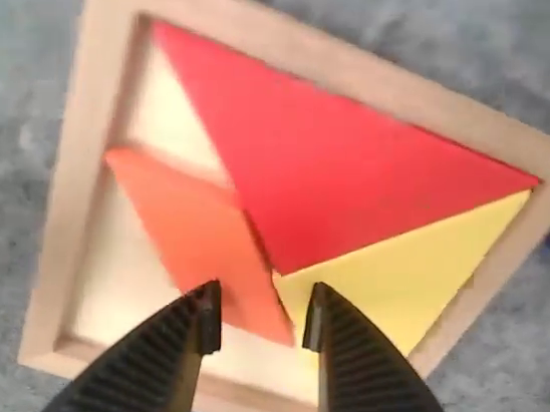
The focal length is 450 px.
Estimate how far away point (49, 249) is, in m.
0.123
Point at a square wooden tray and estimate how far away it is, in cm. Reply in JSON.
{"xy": [102, 280], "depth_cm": 13.3}
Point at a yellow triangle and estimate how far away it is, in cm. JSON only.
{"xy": [401, 280], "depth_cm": 12.4}
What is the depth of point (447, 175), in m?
0.108
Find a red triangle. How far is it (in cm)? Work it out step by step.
Position in the image: (334, 176)
Edge pixels: (276, 267), (347, 99)
Size in the image = √((347 - 276)² + (267 - 99)²) = 182 px
True size ≈ 4.7 cm
Distance = focal length · true size / size in the image = 450 · 4.7 / 182 = 11.6 cm
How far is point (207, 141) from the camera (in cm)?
11.2
